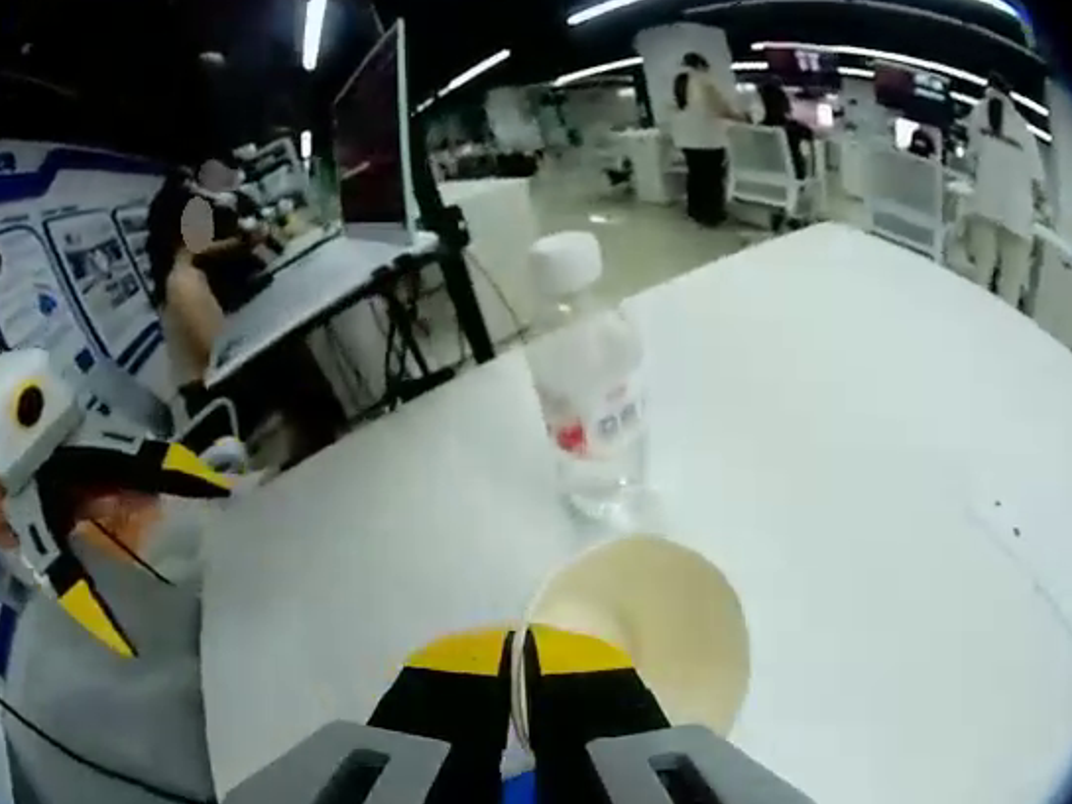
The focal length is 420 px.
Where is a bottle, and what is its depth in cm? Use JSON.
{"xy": [583, 350], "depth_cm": 18.8}
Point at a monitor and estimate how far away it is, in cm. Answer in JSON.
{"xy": [368, 111], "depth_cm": 34.4}
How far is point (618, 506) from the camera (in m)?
0.263
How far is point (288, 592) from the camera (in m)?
0.286
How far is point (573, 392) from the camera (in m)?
0.198
